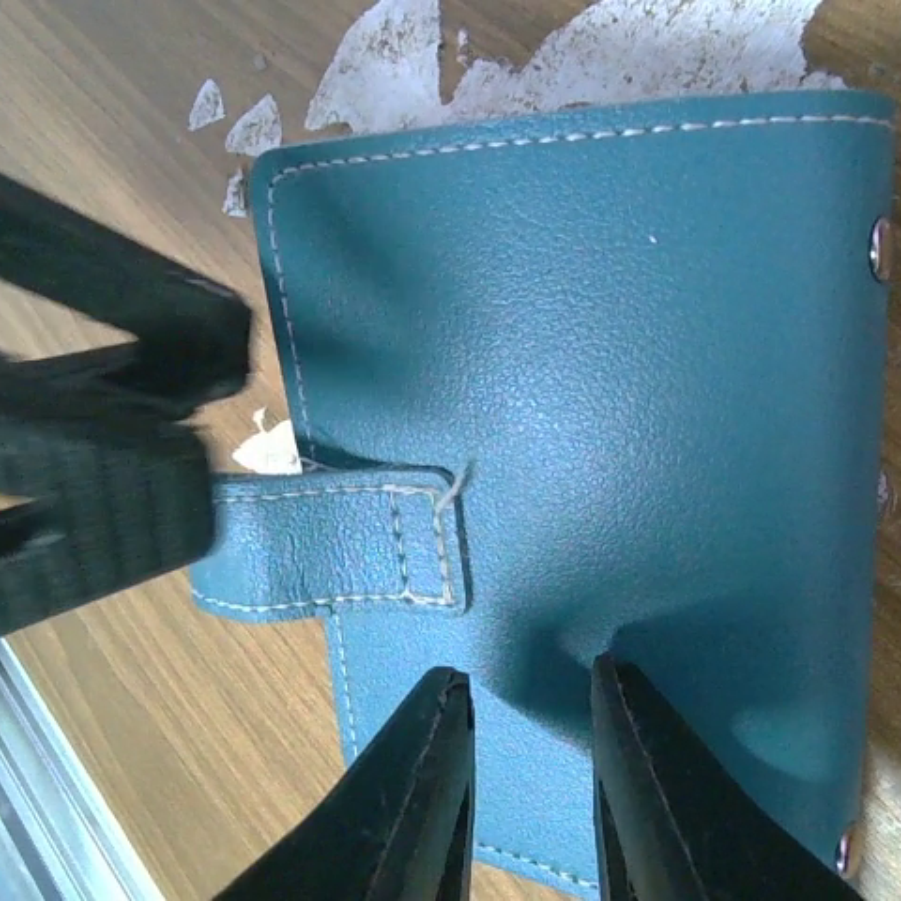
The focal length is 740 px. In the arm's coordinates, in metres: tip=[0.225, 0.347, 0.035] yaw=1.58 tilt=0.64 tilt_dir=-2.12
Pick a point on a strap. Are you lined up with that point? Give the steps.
Strap: at (359, 545)
Spot straight below the gripper: (547, 695)
Gap right in the picture ≈ -0.025 m
Gap up in the picture ≈ 0.019 m
Picture right, in the arm's axes = (cos(yaw), sin(yaw)) = (cos(1.58), sin(1.58)) = (-0.009, 1.000)
Picture up, in the arm's axes = (-sin(yaw), cos(yaw)) = (-1.000, -0.009)
Move = gap right * picture right + gap up * picture up = -0.025 * (-0.009, 1.000) + 0.019 * (-1.000, -0.009) = (-0.019, -0.025) m
New position = tip + move = (0.225, 0.347) + (-0.019, -0.025) = (0.206, 0.322) m
Distance to move = sqrt((-0.019)^2 + (-0.025)^2) = 0.031 m
Lined up (within 0.02 m)? 0.031 >= 0.02, so no
